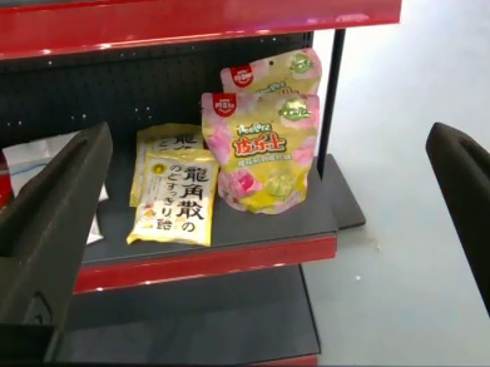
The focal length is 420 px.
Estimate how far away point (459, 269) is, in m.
1.187
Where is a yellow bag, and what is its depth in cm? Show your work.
Location: (177, 202)
Edges: (141, 194), (214, 202)
Size in the image = sqrt((214 - 141)^2 + (202 - 194)^2) = 73 px
Physical size: about 12.3 cm
Depth = focal length * physical size / size in the image = 420 * 12.3 / 73 = 70.8 cm
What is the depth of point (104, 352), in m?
0.948
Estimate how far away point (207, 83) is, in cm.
80.8
